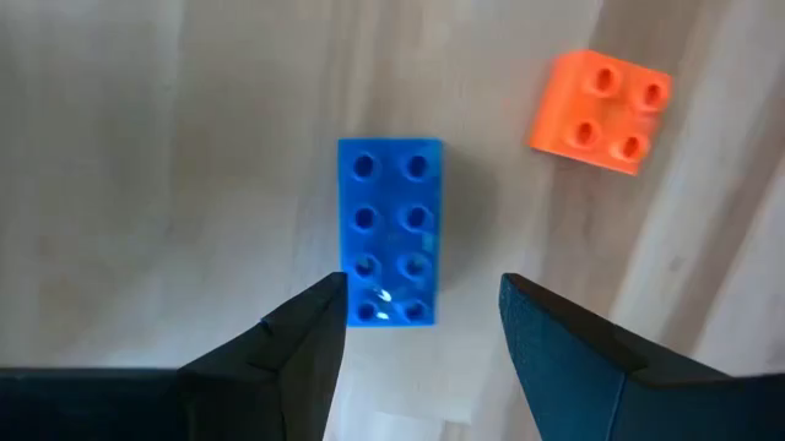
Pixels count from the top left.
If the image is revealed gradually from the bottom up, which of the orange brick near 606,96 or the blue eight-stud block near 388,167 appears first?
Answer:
the blue eight-stud block
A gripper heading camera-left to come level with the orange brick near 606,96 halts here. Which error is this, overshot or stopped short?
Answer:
overshot
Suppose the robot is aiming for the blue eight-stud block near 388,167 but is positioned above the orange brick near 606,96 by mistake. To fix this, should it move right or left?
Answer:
left
